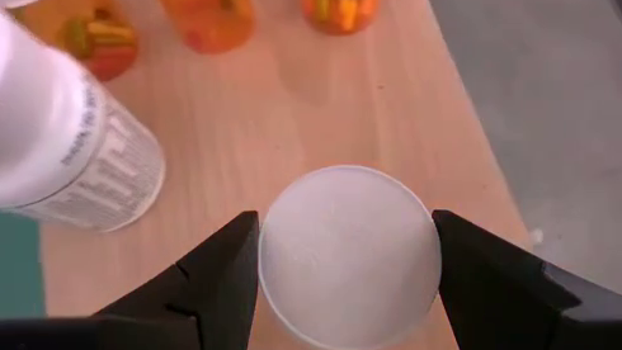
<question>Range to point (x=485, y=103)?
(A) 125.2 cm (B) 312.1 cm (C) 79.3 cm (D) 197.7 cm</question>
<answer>(A)</answer>
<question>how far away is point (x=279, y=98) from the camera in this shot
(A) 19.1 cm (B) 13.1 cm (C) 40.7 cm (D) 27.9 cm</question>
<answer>(A)</answer>
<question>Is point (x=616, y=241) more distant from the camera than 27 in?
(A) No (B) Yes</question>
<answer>(B)</answer>
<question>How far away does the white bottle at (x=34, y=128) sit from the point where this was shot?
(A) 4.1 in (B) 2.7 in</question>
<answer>(A)</answer>
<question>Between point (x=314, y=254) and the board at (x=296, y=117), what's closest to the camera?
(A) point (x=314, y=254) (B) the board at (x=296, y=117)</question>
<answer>(A)</answer>
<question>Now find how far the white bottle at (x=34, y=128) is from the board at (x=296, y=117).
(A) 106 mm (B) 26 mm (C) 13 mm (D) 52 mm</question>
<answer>(A)</answer>
